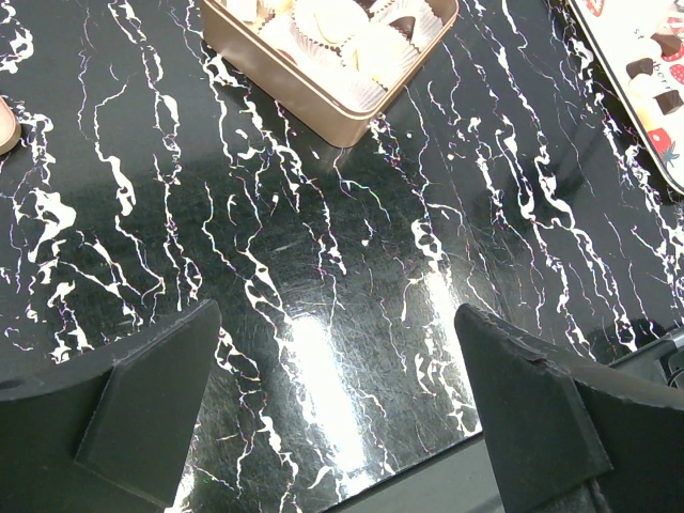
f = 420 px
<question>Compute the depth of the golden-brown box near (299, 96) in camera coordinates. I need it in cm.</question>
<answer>36.4 cm.</answer>
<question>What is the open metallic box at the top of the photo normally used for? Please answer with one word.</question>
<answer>Storage</answer>
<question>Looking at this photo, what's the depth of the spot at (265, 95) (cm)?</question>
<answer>39.1 cm.</answer>
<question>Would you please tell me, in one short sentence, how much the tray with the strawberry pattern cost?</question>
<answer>I'm sorry, but the photo can't show what the tray cost.</answer>
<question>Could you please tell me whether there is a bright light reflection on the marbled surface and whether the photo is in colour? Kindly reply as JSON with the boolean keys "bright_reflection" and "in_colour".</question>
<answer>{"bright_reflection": true, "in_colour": true}</answer>
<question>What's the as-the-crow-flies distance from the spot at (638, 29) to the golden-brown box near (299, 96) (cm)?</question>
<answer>49.6 cm.</answer>
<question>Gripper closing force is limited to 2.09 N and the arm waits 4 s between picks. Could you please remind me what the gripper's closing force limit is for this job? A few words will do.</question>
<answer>It is 2.09 N.</answer>
